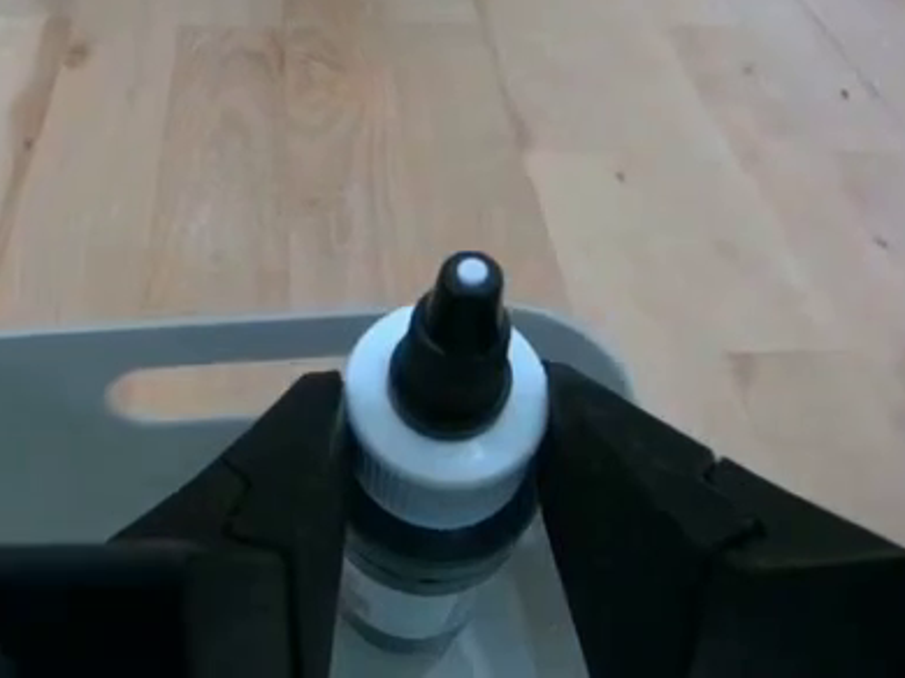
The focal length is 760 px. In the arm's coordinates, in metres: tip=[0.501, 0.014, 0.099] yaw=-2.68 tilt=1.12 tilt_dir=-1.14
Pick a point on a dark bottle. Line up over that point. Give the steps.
Dark bottle: at (439, 449)
Going straight down, the gripper lands at: (379, 629)
Error right in the image: about -0.003 m
Error up in the image: about -0.017 m (as if seen from straight overhead; perspective puts the point's pixel above the landing spot)
Image right, in the arm's axes = (cos(yaw), sin(yaw)) = (cos(-2.68), sin(-2.68)) = (-0.895, -0.445)
Image up, in the arm's axes = (-sin(yaw), cos(yaw)) = (0.445, -0.895)
Move = error right * image right + error up * image up = -0.003 * (-0.895, -0.445) + (-0.017) * (0.445, -0.895) = (-0.005, 0.017) m
New position = tip + move = (0.501, 0.014) + (-0.005, 0.017) = (0.496, 0.031) m
Length of the move = sqrt((-0.005)^2 + 0.017^2) = 0.018 m
Lined up before the move (within 0.02 m)? 0.018 < 0.02, so yes
